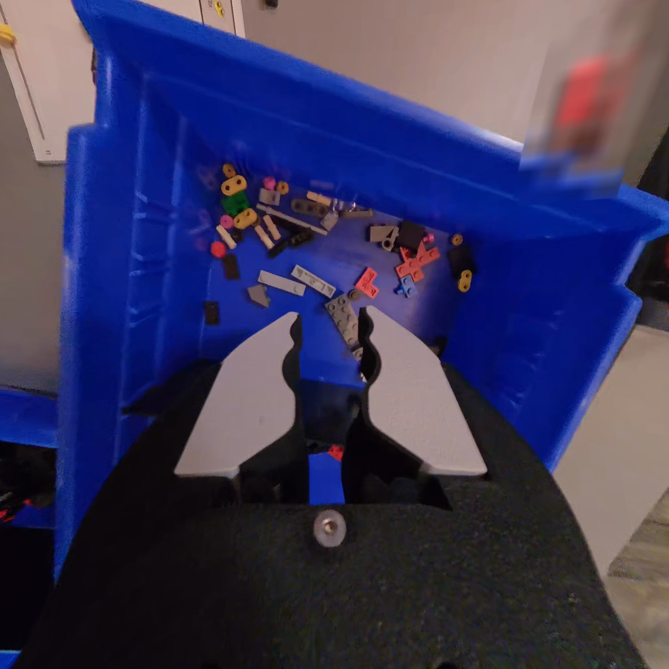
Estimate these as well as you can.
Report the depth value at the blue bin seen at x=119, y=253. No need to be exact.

11 cm.

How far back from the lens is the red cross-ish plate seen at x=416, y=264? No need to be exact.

20 cm.

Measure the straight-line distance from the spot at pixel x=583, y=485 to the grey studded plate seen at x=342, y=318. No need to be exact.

31 cm.

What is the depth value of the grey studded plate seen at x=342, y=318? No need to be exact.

20 cm.

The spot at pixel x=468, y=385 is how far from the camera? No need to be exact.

8 cm.

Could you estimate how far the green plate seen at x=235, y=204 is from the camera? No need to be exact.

18 cm.

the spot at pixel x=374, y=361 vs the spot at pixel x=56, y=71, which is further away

The spot at pixel x=56, y=71.

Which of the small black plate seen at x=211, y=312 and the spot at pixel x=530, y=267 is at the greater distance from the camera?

The small black plate seen at x=211, y=312.

